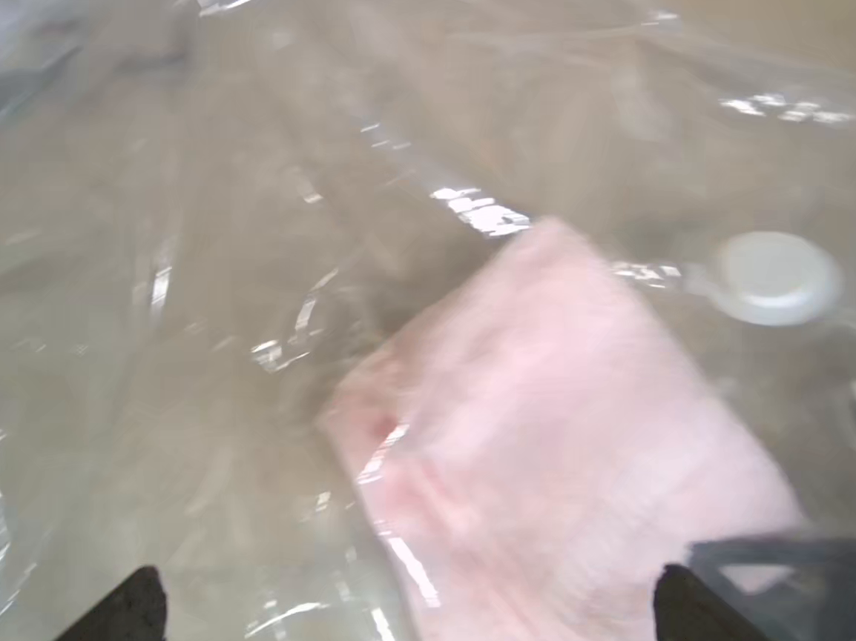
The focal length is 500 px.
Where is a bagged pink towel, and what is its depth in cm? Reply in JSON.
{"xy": [547, 453], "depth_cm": 23.5}
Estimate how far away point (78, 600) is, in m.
0.204
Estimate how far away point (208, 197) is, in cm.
26.0
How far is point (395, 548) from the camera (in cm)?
22.9
